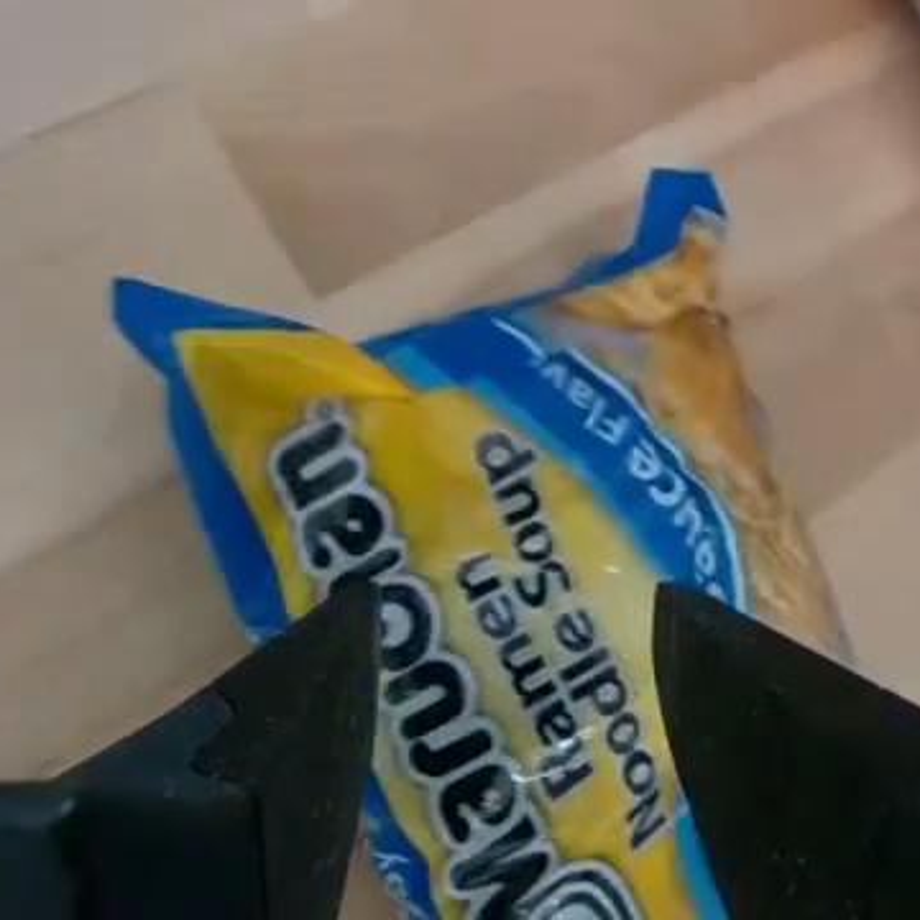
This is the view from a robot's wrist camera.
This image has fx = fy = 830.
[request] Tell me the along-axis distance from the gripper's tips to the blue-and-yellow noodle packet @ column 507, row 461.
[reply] 2.3 cm forward.
